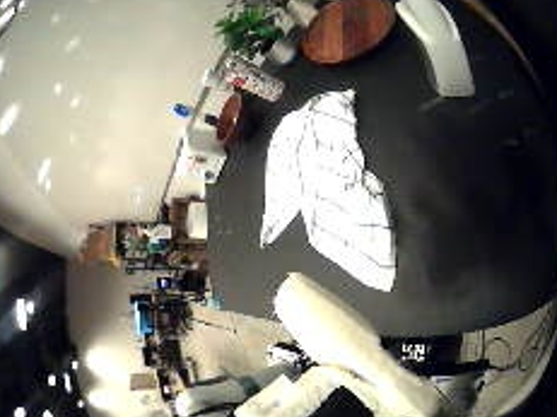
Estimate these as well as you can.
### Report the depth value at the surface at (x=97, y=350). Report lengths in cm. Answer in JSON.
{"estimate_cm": 240.1}

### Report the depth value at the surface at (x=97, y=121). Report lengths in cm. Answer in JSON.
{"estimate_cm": 66.4}

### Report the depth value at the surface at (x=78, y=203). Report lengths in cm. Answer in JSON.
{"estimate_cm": 116.9}

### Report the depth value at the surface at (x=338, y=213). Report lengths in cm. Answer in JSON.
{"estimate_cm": 32.6}

